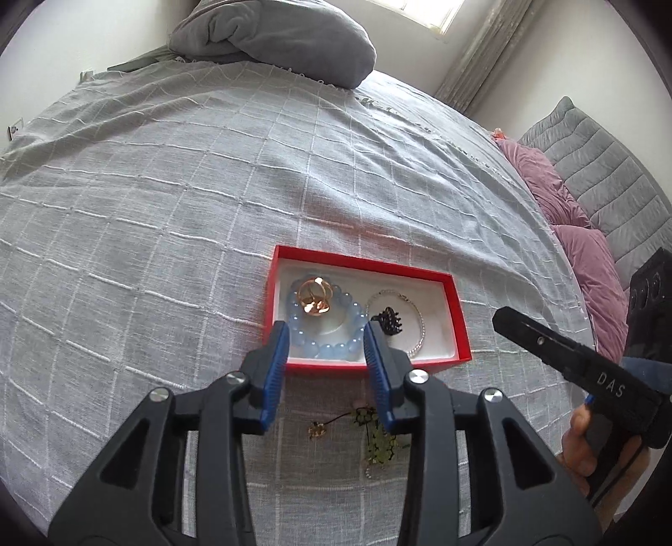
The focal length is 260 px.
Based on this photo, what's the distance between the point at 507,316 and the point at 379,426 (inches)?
5.5
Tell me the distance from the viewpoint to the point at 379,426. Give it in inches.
7.5
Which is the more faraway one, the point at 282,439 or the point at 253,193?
point at 253,193
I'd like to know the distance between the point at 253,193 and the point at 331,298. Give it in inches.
6.7
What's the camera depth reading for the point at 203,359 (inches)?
7.1
